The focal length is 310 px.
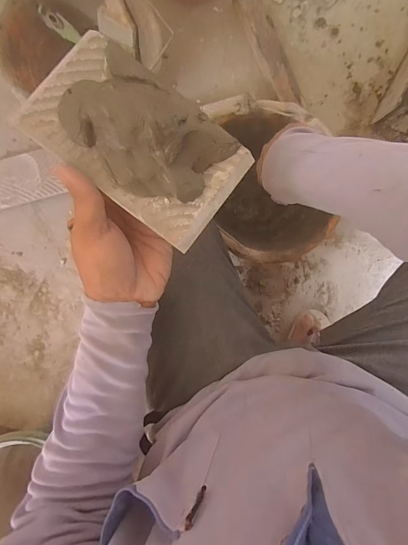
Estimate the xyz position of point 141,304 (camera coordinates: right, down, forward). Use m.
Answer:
(-0.052, 0.027, 0.262)

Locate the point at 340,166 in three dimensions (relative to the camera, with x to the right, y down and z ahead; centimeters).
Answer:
(12.4, -9.7, 27.7)

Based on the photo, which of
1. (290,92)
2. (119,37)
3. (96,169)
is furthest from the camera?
(290,92)

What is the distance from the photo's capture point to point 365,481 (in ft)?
0.624

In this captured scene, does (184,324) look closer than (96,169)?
No

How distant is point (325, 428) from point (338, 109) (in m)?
0.652

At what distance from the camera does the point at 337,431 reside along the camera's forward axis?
247 mm

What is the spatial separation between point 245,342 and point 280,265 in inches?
12.40

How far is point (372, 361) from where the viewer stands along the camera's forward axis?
40.7 centimetres

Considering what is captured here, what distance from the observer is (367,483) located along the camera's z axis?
189 millimetres

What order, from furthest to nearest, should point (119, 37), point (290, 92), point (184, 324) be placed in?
point (290, 92)
point (119, 37)
point (184, 324)

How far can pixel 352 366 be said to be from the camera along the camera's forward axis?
1.162 feet

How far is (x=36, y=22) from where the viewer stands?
0.529m

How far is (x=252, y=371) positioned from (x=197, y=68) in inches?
24.74

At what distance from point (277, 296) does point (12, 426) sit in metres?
0.623

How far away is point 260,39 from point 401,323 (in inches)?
23.50

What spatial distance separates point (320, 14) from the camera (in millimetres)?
645

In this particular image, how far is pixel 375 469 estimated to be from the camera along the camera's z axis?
197mm

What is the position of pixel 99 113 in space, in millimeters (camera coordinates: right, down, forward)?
(-70, -106, 207)

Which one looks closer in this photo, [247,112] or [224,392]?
[224,392]

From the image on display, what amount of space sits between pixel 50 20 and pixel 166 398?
63.6cm

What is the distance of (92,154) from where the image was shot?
232 millimetres

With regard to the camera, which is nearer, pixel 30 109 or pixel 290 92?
pixel 30 109
